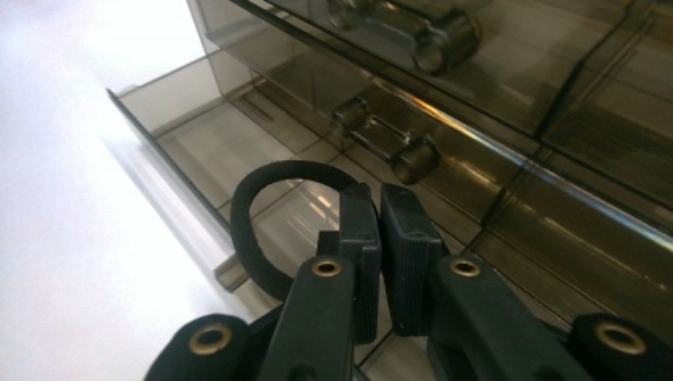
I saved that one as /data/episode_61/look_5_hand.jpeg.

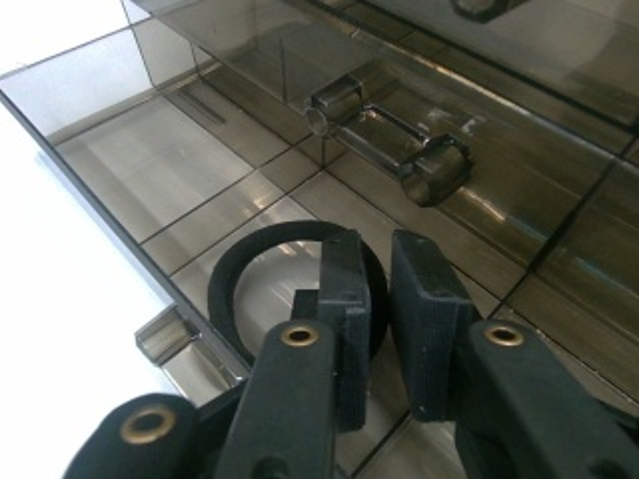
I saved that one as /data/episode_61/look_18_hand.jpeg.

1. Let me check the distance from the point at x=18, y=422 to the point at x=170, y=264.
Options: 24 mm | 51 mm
51 mm
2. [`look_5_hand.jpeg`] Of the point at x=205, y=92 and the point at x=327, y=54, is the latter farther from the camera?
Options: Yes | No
No
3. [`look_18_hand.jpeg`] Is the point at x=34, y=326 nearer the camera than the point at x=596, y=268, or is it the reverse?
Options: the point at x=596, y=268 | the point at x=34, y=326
the point at x=596, y=268
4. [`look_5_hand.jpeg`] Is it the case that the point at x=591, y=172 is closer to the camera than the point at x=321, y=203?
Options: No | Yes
Yes
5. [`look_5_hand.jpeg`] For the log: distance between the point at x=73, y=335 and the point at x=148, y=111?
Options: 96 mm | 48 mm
96 mm
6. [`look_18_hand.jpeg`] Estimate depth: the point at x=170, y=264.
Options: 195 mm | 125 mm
125 mm
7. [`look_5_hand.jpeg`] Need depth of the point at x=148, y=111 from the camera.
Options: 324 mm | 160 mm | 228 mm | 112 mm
160 mm
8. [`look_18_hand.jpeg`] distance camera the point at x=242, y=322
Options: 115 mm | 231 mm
115 mm
